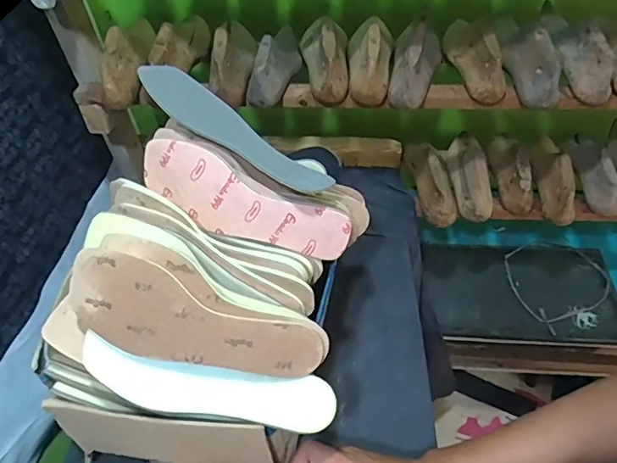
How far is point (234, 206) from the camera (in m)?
0.521
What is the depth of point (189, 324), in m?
0.437
